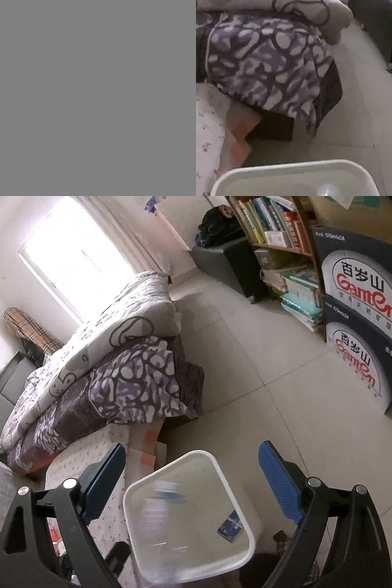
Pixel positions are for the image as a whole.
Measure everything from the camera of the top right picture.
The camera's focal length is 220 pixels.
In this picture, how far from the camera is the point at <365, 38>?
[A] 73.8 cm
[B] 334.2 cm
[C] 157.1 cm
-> C
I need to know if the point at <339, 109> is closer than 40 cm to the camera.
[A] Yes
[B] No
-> B
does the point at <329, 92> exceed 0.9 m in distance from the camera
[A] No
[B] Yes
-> A
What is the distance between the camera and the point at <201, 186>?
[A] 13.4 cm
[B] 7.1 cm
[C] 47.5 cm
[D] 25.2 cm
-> D
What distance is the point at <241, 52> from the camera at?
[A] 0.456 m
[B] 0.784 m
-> A
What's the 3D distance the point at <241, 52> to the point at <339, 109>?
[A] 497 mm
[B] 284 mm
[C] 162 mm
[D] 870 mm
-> A
